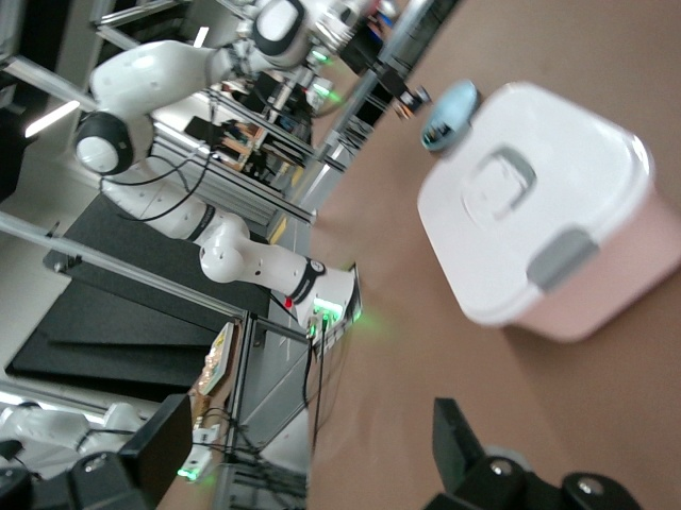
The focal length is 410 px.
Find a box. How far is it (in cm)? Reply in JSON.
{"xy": [543, 211], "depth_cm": 42.9}
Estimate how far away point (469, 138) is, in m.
0.62
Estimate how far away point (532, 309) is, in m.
0.43
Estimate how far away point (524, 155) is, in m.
0.49
